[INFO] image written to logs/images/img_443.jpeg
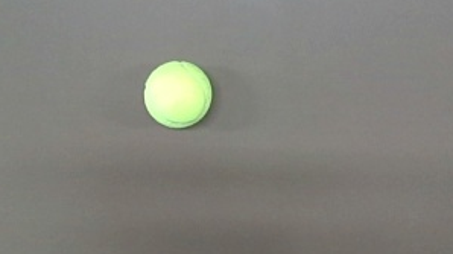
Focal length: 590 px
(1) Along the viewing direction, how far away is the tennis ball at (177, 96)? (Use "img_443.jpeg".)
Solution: 56.4 cm
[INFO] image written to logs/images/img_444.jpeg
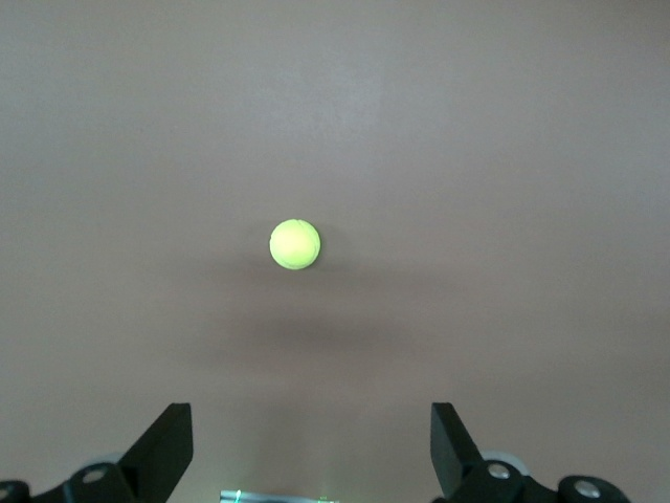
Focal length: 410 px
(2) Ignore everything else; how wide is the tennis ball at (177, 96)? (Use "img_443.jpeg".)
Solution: 6.8 cm
